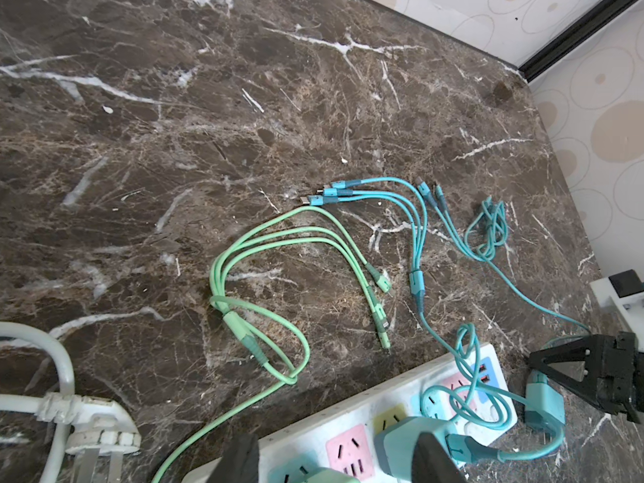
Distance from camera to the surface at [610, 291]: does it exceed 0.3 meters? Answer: yes
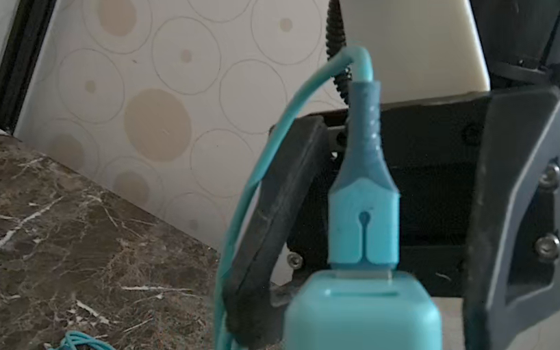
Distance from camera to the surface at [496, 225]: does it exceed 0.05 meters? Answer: yes
